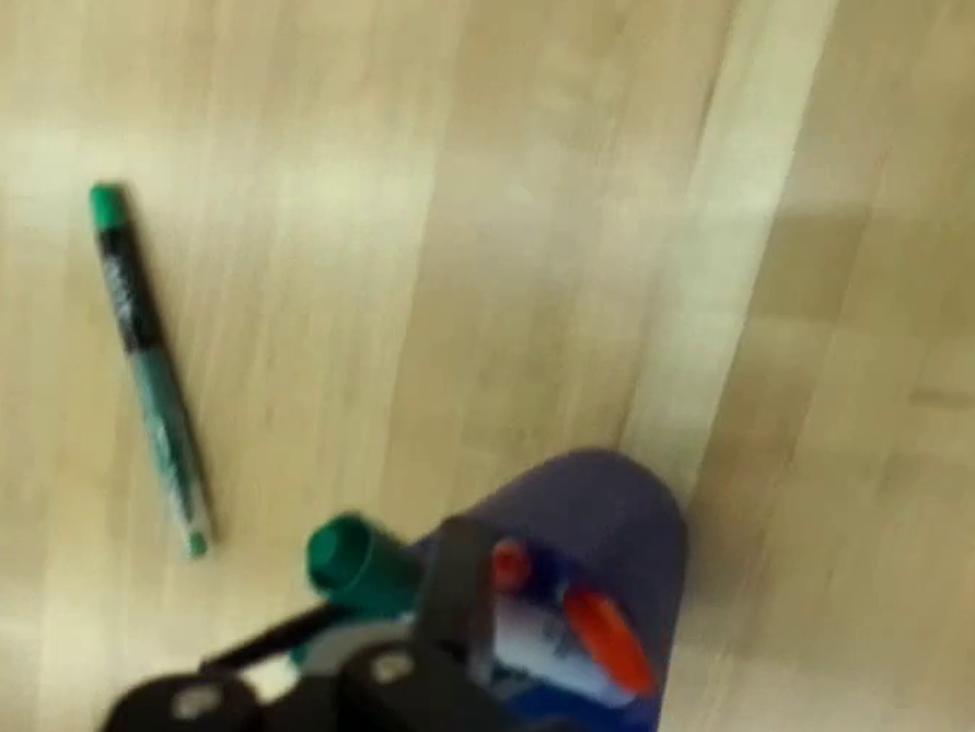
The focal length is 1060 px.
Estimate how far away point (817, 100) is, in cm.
30.5
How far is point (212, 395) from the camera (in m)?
0.383
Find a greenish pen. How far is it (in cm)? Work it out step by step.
Position in the image: (148, 369)
Opposite edges: (103, 184), (203, 555)
Size in the image = √((203 − 103)² + (555 − 184)²) = 384 px
Actual size ≈ 13.6 cm
Distance = focal length × actual size / size in the image = 1060 × 13.6 / 384 = 37.5 cm
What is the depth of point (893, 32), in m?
0.295
